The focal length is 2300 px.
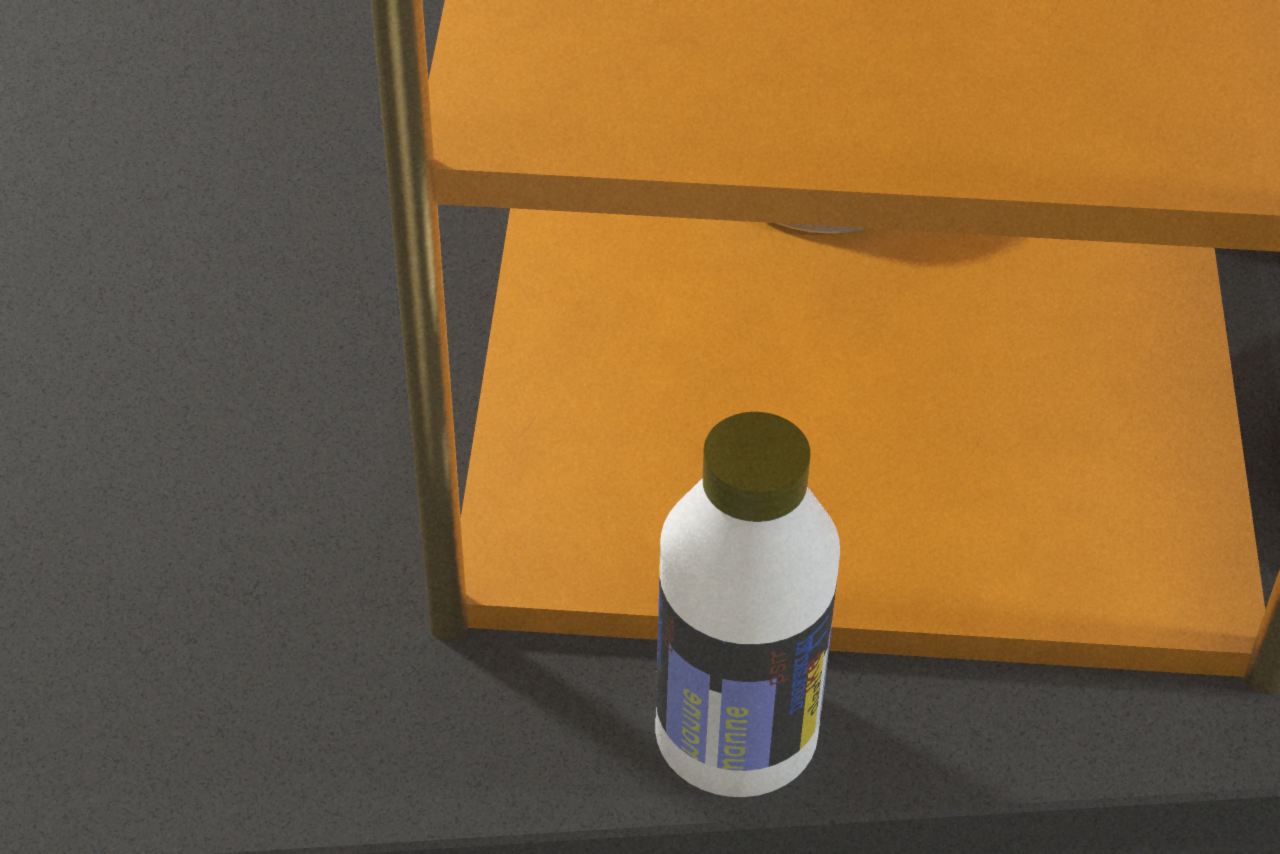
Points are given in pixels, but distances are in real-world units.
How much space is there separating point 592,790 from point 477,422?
0.498 feet

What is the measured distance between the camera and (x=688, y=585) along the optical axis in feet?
2.167

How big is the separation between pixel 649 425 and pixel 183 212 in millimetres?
221

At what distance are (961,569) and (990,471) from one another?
4.6 centimetres

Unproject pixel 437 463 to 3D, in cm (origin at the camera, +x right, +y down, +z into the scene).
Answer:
(-6.2, 1.1, 69.9)

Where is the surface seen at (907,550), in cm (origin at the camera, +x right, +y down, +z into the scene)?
(9.1, 4.2, 77.7)

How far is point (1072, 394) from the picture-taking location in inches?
32.54

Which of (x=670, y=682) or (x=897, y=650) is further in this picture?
(x=897, y=650)

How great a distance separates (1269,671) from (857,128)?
0.806ft

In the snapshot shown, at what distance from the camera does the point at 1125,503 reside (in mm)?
792

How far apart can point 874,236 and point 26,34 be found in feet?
1.235

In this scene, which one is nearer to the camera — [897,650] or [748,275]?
[897,650]

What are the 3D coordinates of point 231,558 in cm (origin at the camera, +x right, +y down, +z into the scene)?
(-14.0, 4.5, 78.8)

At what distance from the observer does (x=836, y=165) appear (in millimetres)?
620

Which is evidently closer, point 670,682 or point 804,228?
point 670,682

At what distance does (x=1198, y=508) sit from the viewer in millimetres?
791

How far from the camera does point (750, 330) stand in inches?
33.32

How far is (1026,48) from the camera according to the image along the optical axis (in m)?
0.655

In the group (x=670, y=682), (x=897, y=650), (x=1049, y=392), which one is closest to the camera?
(x=670, y=682)

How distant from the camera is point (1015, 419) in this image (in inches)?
32.21

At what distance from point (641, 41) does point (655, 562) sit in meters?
0.195

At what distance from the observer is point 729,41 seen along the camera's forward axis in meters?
0.655

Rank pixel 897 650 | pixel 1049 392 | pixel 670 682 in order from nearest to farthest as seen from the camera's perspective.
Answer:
1. pixel 670 682
2. pixel 897 650
3. pixel 1049 392
